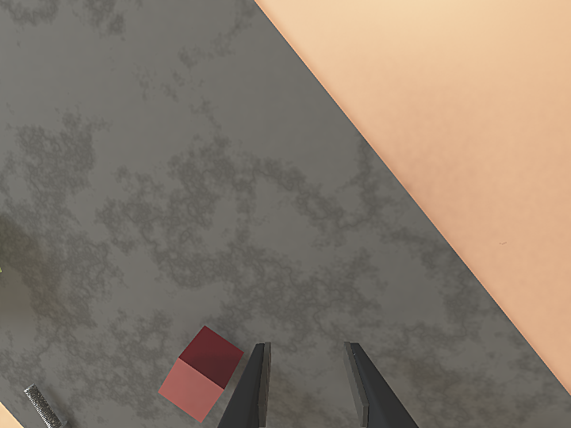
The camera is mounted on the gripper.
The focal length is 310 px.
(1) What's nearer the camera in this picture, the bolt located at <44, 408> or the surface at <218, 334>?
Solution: the surface at <218, 334>
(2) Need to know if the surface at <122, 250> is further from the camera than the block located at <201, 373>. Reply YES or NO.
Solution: YES
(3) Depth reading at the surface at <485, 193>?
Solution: 11.3 cm
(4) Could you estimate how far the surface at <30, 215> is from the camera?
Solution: 16.3 cm
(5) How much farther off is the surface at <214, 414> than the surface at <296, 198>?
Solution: 3.9 cm
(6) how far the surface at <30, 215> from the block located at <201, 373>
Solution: 12.4 cm
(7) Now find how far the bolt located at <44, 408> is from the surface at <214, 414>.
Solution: 11.2 cm
